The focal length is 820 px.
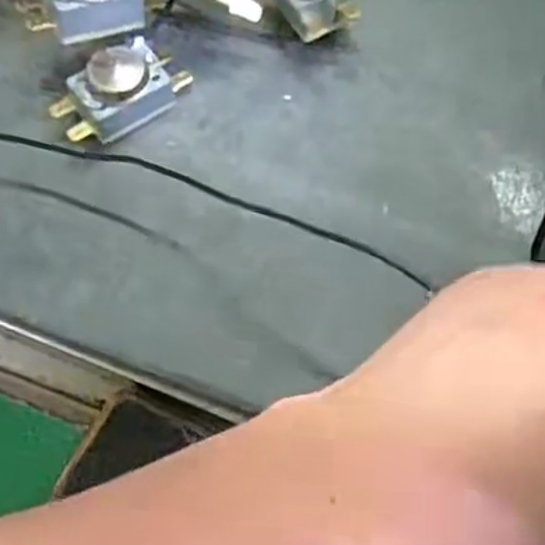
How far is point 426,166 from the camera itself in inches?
13.53

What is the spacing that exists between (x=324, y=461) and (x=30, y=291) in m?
0.179

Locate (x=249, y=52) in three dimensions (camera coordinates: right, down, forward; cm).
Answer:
(-1.0, -10.0, 37.2)

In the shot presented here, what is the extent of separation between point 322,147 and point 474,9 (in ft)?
0.319

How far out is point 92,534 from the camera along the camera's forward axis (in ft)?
0.747

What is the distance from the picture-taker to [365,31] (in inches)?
14.55

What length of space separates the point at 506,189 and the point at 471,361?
14.1cm

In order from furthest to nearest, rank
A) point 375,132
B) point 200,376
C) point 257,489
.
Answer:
point 375,132 → point 200,376 → point 257,489

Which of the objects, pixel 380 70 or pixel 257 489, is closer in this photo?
pixel 257 489

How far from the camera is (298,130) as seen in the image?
14.00 inches

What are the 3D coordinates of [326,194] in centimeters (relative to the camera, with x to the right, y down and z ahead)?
(2.2, -3.2, 34.2)

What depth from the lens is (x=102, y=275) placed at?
344 mm

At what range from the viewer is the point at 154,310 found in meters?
0.332

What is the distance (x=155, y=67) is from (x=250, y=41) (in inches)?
1.91

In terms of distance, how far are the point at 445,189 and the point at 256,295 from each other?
0.090 meters

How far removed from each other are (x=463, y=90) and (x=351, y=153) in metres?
0.057

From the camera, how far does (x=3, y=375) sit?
14.34 inches

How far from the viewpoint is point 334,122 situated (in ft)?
1.162

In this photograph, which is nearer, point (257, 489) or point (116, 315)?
point (257, 489)

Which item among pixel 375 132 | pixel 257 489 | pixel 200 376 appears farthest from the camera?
pixel 375 132

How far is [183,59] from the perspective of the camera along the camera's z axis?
1.226 feet

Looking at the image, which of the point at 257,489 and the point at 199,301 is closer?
the point at 257,489

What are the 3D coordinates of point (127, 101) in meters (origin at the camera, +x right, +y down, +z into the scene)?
(-0.061, -0.072, 0.349)
